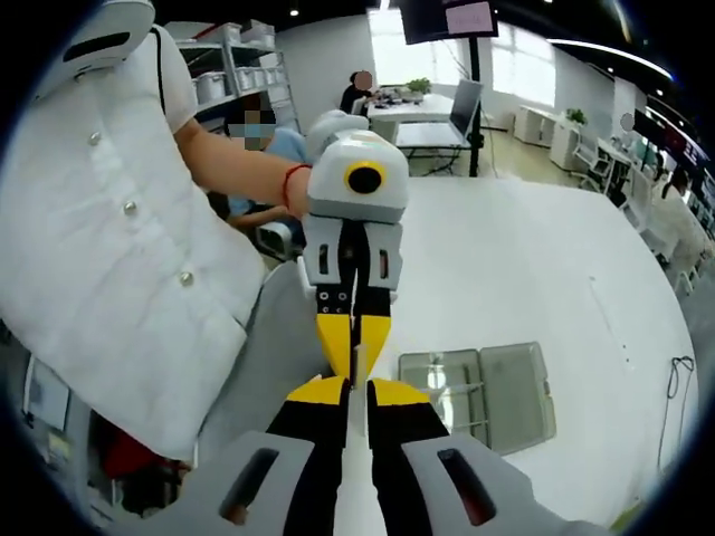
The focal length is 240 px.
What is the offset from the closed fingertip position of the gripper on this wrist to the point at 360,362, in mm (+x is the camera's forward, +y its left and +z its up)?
(16, 3, 6)

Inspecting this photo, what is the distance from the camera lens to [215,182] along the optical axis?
0.266 meters

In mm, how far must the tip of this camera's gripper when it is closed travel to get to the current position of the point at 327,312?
51

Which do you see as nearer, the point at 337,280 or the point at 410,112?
the point at 337,280

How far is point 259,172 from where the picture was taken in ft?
0.846

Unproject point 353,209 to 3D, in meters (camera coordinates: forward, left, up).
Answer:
(0.172, 0.003, 0.048)

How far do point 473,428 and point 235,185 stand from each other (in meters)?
0.460

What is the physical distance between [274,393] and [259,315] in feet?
0.322

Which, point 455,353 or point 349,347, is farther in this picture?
point 455,353

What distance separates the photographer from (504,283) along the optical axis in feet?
1.327

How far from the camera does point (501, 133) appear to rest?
3466 millimetres

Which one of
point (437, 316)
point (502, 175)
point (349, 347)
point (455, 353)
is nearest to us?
point (349, 347)

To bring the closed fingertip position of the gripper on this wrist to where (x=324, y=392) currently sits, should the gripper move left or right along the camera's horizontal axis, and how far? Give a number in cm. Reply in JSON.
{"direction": "left", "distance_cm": 1.8}

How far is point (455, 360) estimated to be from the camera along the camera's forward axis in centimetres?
30.5

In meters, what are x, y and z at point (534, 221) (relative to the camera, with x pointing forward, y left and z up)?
(0.516, -0.493, 0.145)

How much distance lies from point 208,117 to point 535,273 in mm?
2605

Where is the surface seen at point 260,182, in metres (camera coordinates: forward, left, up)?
(0.262, 0.121, 0.113)

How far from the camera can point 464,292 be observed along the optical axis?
40.7 cm

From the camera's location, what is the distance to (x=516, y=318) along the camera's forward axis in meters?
0.348

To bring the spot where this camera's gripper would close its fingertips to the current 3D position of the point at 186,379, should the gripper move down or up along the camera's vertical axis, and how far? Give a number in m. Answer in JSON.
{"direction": "down", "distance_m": 0.028}

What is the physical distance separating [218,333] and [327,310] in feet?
0.379

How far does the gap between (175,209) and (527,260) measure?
609mm

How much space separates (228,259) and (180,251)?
0.212ft

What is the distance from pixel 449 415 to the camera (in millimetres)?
268

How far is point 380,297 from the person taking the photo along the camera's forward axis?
0.167 m

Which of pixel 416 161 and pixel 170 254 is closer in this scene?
pixel 170 254

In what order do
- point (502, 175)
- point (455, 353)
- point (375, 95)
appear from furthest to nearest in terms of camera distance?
1. point (375, 95)
2. point (502, 175)
3. point (455, 353)
